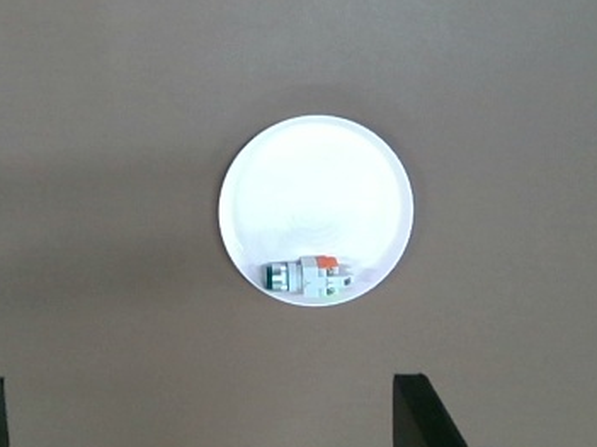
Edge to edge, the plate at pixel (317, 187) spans 7 inches.
